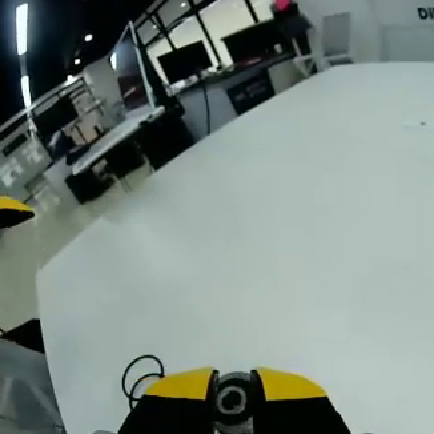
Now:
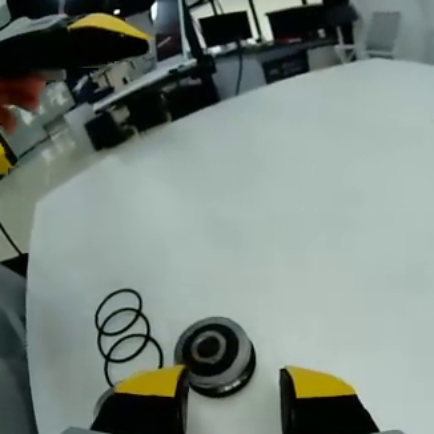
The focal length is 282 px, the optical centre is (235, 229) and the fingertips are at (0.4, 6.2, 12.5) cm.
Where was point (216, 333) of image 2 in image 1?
[237, 388]
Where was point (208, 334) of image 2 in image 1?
[230, 389]
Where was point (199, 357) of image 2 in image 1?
[224, 409]
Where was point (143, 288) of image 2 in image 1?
[160, 349]
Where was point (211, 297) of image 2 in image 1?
[223, 343]
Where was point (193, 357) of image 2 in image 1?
[219, 409]
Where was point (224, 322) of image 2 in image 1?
[243, 377]
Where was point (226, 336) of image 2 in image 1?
[246, 389]
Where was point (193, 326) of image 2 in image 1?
[215, 382]
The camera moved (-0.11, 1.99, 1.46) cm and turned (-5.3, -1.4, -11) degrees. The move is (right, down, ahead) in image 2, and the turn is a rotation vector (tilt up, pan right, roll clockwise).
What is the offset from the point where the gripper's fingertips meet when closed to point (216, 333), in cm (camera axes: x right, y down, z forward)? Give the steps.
Same point in image 1: (237, 388)
Lens distortion: too large to triangulate
Estimated depth ≈ 14.1 cm
Right of the camera ≈ -1.0 cm
Down from the camera ≈ 5.4 cm
Offset = (right, down, depth) - fingertips = (-1.0, 5.4, 14.1) - (0.4, 6.2, 12.5) = (-1.4, -0.8, 1.6) cm
Is that point where the fingertips would close? no
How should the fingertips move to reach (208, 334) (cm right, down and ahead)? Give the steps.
Same point in image 1: (230, 389)
Lens distortion: too large to triangulate
Estimated depth ≈ 14.1 cm
Right of the camera ≈ -1.4 cm
Down from the camera ≈ 5.5 cm
Offset = (right, down, depth) - fingertips = (-1.4, 5.5, 14.1) - (0.4, 6.2, 12.5) = (-1.8, -0.7, 1.6) cm
Is that point where the fingertips would close? no
